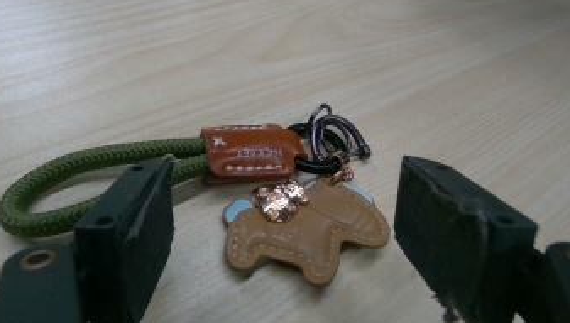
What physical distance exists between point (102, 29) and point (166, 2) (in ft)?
0.138

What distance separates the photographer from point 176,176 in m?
0.123

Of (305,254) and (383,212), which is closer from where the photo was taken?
(305,254)

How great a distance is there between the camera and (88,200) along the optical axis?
4.29 inches

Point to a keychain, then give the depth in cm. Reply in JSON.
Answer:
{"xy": [269, 205], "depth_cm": 12.9}

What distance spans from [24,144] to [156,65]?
0.066 m

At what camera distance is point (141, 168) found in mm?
83

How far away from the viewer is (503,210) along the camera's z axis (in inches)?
2.86

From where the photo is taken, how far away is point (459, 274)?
0.252 feet

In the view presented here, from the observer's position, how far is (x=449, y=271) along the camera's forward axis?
0.080 m

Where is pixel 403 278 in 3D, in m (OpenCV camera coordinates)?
(0.040, 0.040, 0.131)

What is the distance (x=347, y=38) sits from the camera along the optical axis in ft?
0.704

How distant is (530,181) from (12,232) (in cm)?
20.6

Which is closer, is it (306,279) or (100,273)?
(100,273)

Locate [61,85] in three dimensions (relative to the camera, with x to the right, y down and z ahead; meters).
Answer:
(-0.094, -0.032, 0.146)

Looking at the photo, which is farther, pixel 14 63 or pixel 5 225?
pixel 14 63

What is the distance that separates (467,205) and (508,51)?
217mm

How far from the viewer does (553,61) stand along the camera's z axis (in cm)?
25.0
